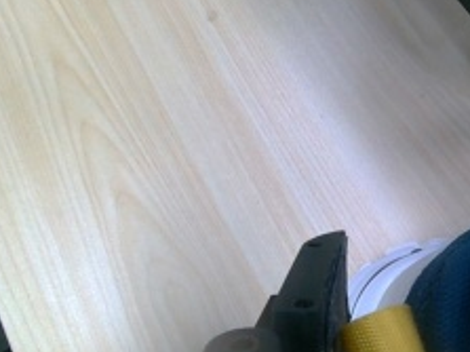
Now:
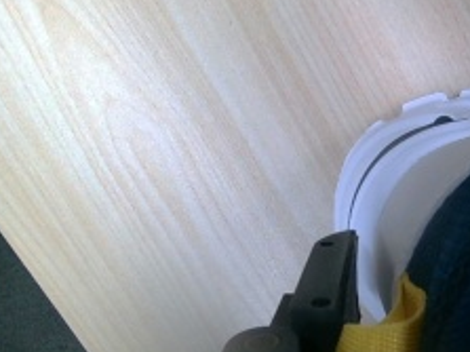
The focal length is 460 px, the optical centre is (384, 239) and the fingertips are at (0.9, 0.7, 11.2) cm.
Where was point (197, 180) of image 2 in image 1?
[216, 320]
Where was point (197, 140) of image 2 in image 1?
[220, 288]
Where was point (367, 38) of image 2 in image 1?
[358, 209]
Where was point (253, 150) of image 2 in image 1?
[267, 294]
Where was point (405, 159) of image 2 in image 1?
[392, 274]
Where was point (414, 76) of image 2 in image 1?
[393, 233]
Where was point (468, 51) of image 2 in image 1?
[431, 214]
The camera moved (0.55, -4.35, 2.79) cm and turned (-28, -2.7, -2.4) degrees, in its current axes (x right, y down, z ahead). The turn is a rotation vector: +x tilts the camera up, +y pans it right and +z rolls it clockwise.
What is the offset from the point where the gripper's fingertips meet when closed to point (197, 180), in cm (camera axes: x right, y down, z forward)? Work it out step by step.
Match in image 1: (216, 320)
Lens distortion: small
Corrected for the turn = (216, 320) rotated by (28, 2.7, 2.4) degrees = (236, 83)
Shift in y = 83 − 180 = -97 px
Pixels from centre = 83 − 239 = -156 px
Depth = (focal length × move down − pixels from centre × move ahead) ÷ shift = (460 × (-4.35) − (-156) × 2.79) ÷ (-97) = (-2001 − (-435.24)) ÷ (-97) = -1565.76 ÷ (-97) = 16.1 cm
Right of the camera = (x − centre x) × depth ÷ focal length = (197 − 384) × 16.1 ÷ 460 = -6.5 cm
Down from the camera = (y − centre y) × depth ÷ focal length = (180 − 239) × 16.1 ÷ 460 = -2.1 cm
From the fingertips = (right, down, depth) − fingertips = (-6.5, -2.1, 16.1) − (0.9, 0.7, 11.2) = (-7.4, -2.8, 4.9) cm
Between the fingers? no
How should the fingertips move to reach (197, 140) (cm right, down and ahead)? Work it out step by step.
Match in image 1: (220, 288)
Lens distortion: small
Corrected for the turn = (220, 288) rotated by (28, 2.7, 2.4) degrees = (236, 48)
Shift in y = 48 − 140 = -92 px
Pixels from centre = 48 − 239 = -191 px
Depth = (focal length × move down − pixels from centre × move ahead) ÷ shift = (460 × (-4.35) − (-191) × 2.79) ÷ (-92) = (-2001 − (-532.89)) ÷ (-92) = -1468.11 ÷ (-92) = 16.0 cm
Right of the camera = (x − centre x) × depth ÷ focal length = (197 − 384) × 16.0 ÷ 460 = -6.5 cm
Down from the camera = (y − centre y) × depth ÷ focal length = (140 − 239) × 16.0 ÷ 460 = -3.4 cm
From the fingertips = (right, down, depth) − fingertips = (-6.5, -3.4, 16.0) − (0.9, 0.7, 11.2) = (-7.4, -4.1, 4.8) cm
Between the fingers? no
